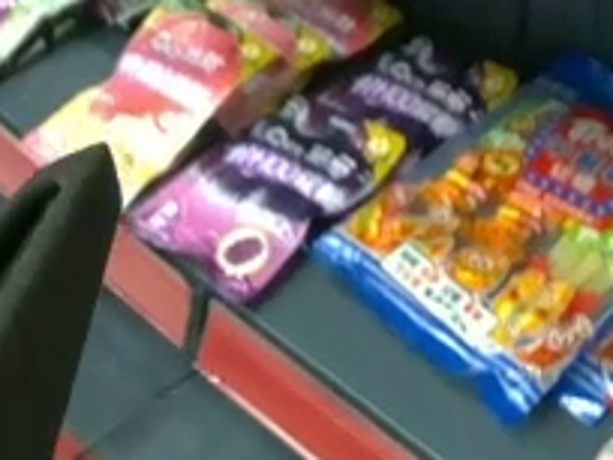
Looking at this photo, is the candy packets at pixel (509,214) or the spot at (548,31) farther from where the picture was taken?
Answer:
The spot at (548,31) is further away.
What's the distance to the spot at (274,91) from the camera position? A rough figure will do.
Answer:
It's 693 millimeters away.
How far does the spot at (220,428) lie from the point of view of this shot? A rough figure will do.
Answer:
It's roughly 991 millimeters from the lens.
